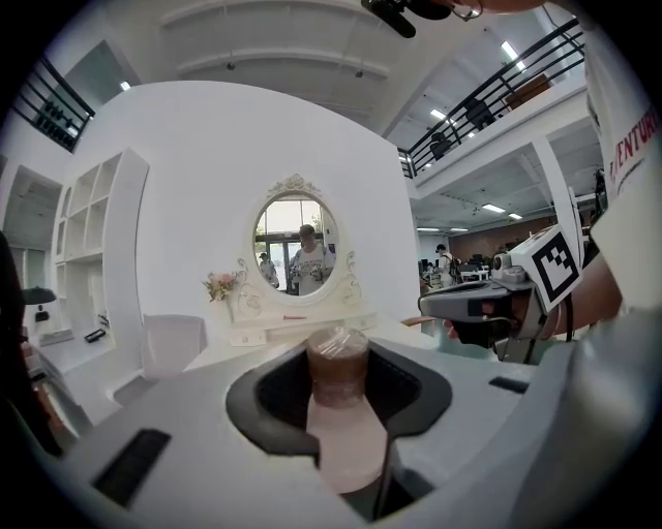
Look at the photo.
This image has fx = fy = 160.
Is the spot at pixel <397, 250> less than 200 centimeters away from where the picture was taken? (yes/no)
Yes
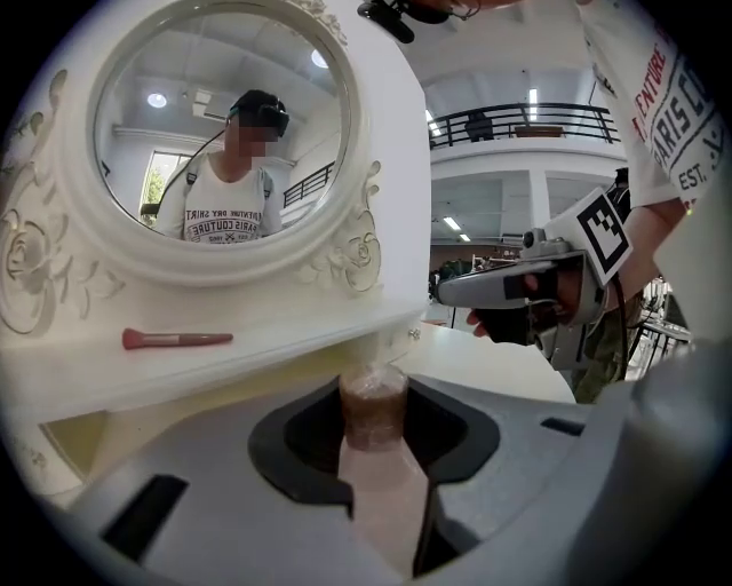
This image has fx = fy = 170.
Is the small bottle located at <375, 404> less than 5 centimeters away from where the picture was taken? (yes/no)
No
